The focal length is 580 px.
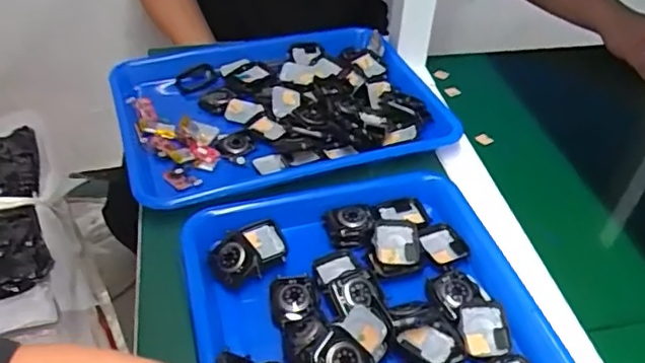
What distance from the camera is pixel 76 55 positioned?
1.325 meters

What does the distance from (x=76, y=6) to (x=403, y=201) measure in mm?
1017

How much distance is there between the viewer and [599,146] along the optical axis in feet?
2.897

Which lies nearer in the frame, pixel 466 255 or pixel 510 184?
pixel 466 255

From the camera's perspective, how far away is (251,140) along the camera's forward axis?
602mm

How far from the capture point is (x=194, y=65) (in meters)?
0.692

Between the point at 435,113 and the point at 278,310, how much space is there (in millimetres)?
297

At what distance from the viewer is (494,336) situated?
0.440m

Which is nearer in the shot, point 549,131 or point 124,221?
point 549,131

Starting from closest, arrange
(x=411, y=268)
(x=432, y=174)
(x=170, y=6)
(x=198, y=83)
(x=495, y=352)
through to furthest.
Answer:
(x=495, y=352) < (x=411, y=268) < (x=432, y=174) < (x=198, y=83) < (x=170, y=6)

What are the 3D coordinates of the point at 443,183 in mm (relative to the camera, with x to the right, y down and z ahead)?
(111, 1, 533)

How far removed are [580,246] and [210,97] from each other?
60.9 centimetres

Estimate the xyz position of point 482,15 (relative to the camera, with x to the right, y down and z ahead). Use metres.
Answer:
(0.358, -0.372, 1.300)

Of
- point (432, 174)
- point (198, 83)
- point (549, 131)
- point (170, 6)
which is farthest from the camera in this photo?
point (170, 6)

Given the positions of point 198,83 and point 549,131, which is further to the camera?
point 549,131

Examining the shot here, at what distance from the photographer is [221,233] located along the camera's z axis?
49.2 centimetres

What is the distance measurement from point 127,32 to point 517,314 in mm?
1030

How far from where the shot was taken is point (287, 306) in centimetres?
44.8

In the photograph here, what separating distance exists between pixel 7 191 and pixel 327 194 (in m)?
0.379

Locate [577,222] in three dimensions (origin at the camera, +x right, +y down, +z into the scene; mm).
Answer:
(392, 63, 893)

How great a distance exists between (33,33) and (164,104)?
33.47 inches

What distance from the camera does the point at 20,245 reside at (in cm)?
60.8

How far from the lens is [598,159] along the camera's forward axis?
2.963ft
